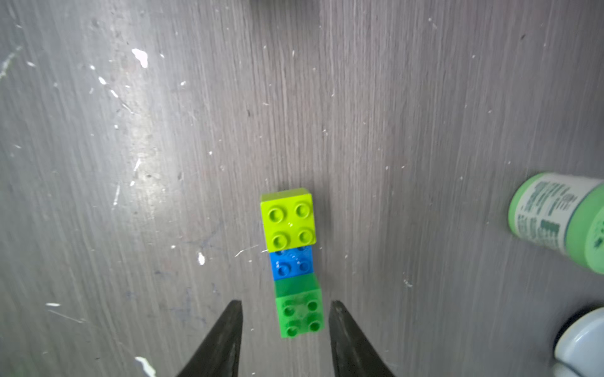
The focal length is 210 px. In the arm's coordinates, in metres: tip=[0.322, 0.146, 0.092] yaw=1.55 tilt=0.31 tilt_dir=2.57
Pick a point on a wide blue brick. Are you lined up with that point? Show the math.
Wide blue brick: pixel (292, 264)
Going straight down, the gripper lands at: (280, 250)
Gap right in the image ≈ 0.009 m
Gap up in the image ≈ -0.011 m
Image right, in the arm's axes = (cos(yaw), sin(yaw)) = (cos(1.55), sin(1.55)) = (0.021, 1.000)
Image up, in the arm's axes = (-sin(yaw), cos(yaw)) = (-1.000, 0.021)
Move = gap right × image right + gap up × image up = 0.009 × (0.021, 1.000) + (-0.011) × (-1.000, 0.021) = (0.011, 0.009) m
New position = tip + move = (0.322, 0.146) + (0.011, 0.009) = (0.333, 0.155) m
Length of the move = √(0.011² + 0.009²) = 0.014 m
Lined up (within 0.02 m)? 0.014 < 0.02, so yes
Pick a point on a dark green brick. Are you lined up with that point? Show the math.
Dark green brick: pixel (300, 314)
Going straight down, the gripper lands at: (280, 250)
Gap right in the image ≈ 0.012 m
Gap up in the image ≈ -0.037 m
Image right, in the arm's axes = (cos(yaw), sin(yaw)) = (cos(1.55), sin(1.55)) = (0.021, 1.000)
Image up, in the arm's axes = (-sin(yaw), cos(yaw)) = (-1.000, 0.021)
Move = gap right × image right + gap up × image up = 0.012 × (0.021, 1.000) + (-0.037) × (-1.000, 0.021) = (0.037, 0.011) m
New position = tip + move = (0.322, 0.146) + (0.037, 0.011) = (0.359, 0.157) m
Length of the move = √(0.037² + 0.011²) = 0.039 m
Lined up (within 0.02 m)? 0.039 ≥ 0.02, so no
